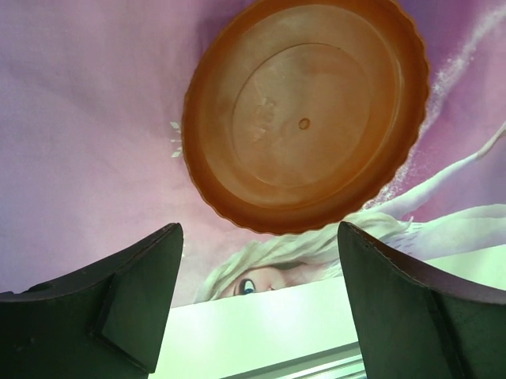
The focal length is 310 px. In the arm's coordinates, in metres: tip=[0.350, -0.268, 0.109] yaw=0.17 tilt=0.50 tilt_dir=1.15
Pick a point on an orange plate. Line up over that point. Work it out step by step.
Orange plate: pixel (308, 94)
Spot straight below the gripper: (226, 168)
Gap right in the image ~ 0.058 m
Gap up in the image ~ 0.049 m
Image right, in the arm's axes = (cos(yaw), sin(yaw)) = (cos(0.17), sin(0.17)) = (0.986, 0.169)
Image up, in the arm's axes = (-sin(yaw), cos(yaw)) = (-0.169, 0.986)
Move = gap right * image right + gap up * image up = 0.058 * (0.986, 0.169) + 0.049 * (-0.169, 0.986) = (0.049, 0.058) m
Target = tip + move = (0.350, -0.268) + (0.049, 0.058) = (0.399, -0.210) m
Distance to move = sqrt(0.049**2 + 0.058**2) = 0.076 m
Lined up to begin with (within 0.02 m)? 0.076 >= 0.02, so no
